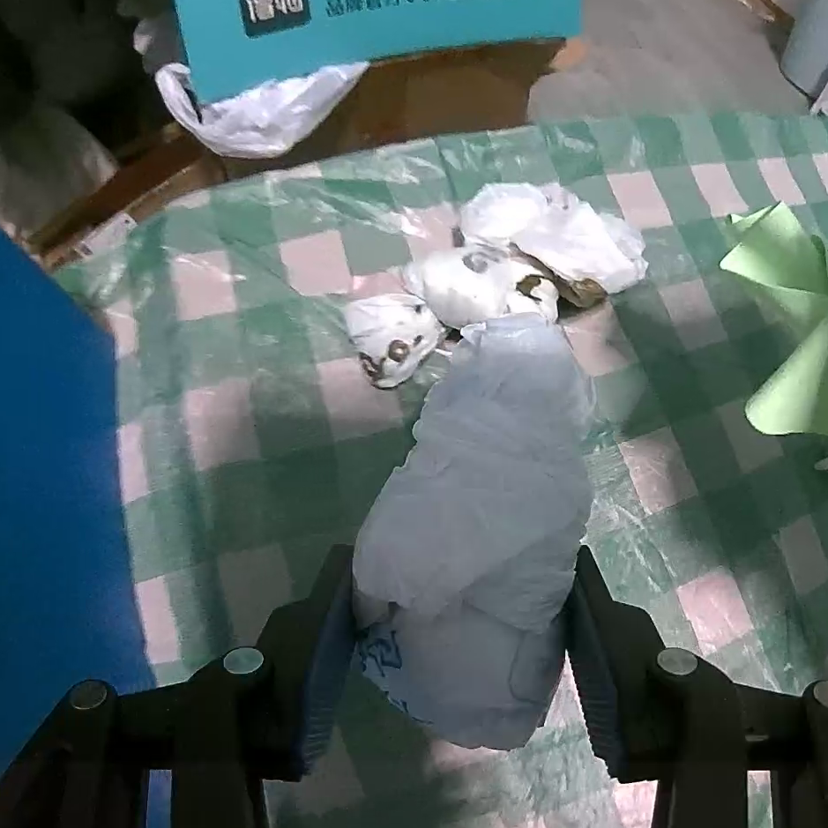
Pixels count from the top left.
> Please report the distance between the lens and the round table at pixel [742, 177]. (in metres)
0.281 metres
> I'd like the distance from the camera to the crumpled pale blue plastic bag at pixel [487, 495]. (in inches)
3.9 inches
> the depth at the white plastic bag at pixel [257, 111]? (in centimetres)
35.3 centimetres
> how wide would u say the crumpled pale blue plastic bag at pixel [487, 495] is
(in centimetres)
4.2 centimetres
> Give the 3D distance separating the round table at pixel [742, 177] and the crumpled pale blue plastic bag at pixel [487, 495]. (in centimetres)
30.0 centimetres
